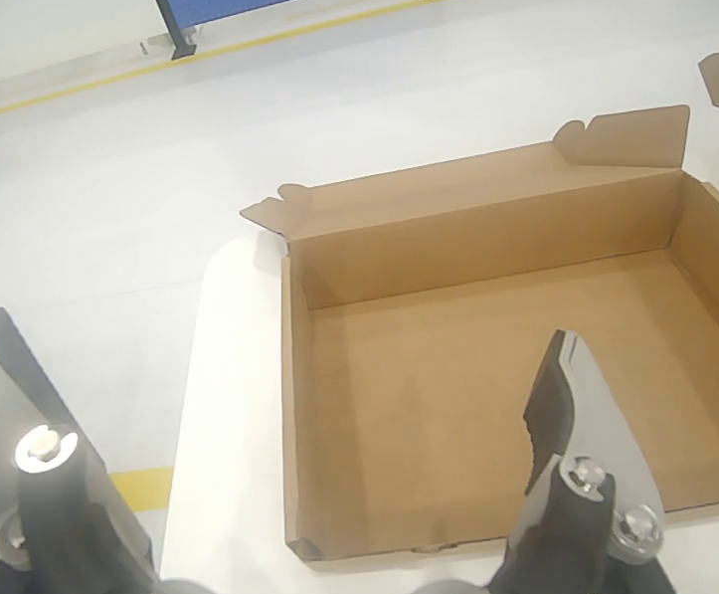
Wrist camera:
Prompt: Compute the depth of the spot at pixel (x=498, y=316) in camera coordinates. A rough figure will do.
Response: 39 centimetres

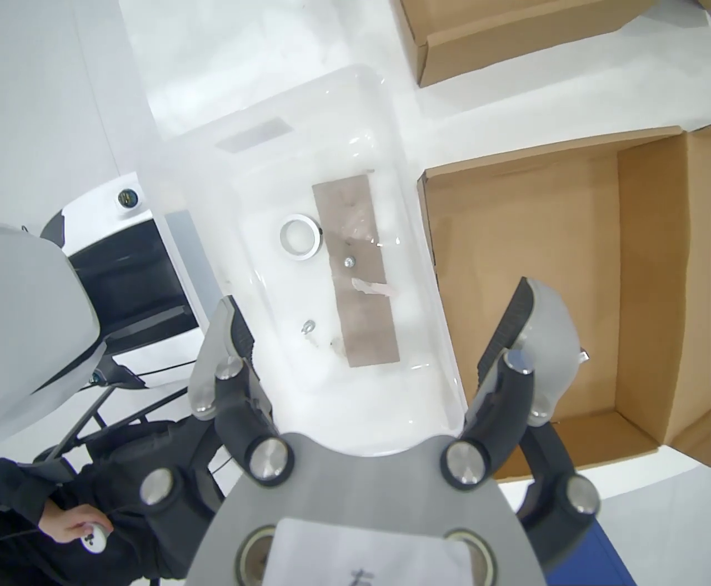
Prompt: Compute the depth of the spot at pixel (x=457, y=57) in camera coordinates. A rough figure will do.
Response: 22 centimetres

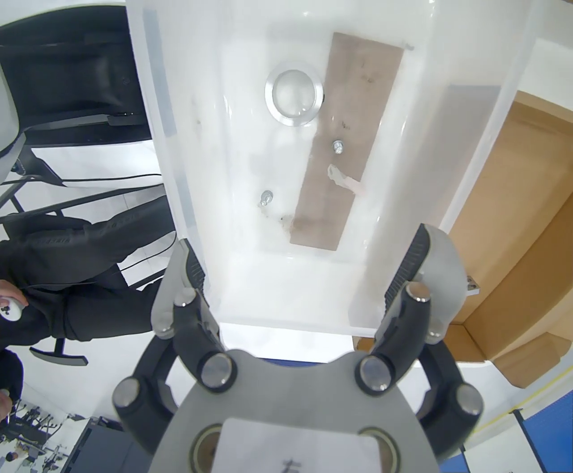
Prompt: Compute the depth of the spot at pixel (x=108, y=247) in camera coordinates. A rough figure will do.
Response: 63 centimetres

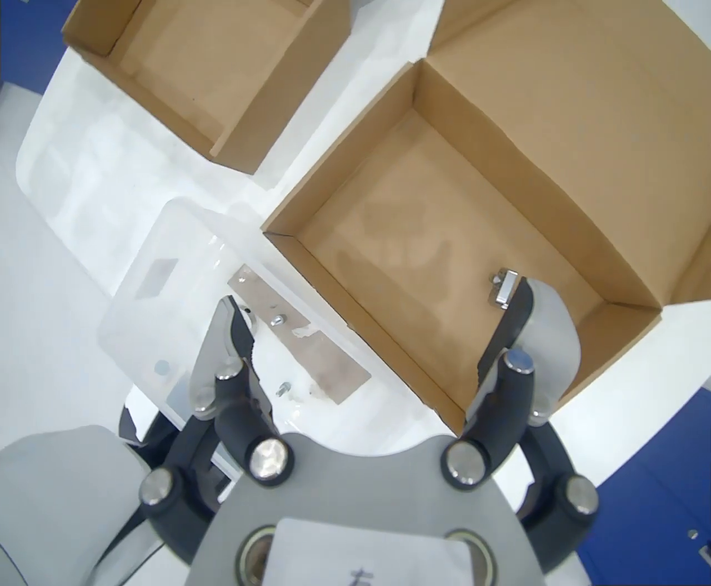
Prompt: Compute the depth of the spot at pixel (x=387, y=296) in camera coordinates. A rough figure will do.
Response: 31 centimetres

